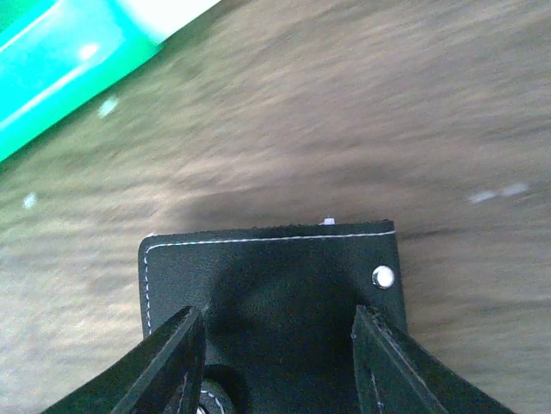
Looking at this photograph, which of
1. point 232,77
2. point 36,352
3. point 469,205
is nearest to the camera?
point 469,205

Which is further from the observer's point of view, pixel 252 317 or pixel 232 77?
pixel 232 77

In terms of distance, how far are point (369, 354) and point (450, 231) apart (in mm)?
46

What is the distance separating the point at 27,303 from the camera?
15.8 centimetres

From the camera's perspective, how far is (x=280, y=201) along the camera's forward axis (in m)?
0.118

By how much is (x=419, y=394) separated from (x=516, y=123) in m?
0.082

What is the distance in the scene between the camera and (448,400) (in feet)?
0.172

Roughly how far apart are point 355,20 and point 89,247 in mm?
141

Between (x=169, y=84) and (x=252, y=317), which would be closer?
(x=252, y=317)

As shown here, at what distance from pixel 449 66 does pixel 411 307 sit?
0.074 meters

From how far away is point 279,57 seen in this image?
0.402ft

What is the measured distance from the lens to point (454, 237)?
9.8 centimetres

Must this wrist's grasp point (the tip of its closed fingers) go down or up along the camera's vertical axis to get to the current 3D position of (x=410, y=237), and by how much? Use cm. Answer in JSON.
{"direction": "up", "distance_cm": 2.5}

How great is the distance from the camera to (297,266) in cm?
9.7

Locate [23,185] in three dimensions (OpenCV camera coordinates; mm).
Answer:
(-125, -11, 166)

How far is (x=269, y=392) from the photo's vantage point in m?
0.096

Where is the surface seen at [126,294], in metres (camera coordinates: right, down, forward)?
(-0.061, 0.036, 0.138)

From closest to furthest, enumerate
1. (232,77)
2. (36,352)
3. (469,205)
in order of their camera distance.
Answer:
(469,205) → (232,77) → (36,352)

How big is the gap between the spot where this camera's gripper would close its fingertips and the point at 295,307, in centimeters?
0.7

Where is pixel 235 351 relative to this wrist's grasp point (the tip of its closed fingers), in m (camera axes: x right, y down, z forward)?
(-0.013, 0.008, 0.004)

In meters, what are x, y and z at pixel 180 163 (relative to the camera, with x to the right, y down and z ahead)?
(-0.037, -0.017, 0.134)

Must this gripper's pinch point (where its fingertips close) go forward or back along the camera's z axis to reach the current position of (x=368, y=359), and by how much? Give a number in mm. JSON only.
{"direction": "back", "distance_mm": 18}

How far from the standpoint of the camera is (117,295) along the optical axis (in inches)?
5.50

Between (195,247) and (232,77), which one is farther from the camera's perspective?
(232,77)

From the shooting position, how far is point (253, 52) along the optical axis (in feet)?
0.415

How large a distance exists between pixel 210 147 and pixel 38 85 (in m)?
0.061

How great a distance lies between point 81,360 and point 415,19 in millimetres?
184
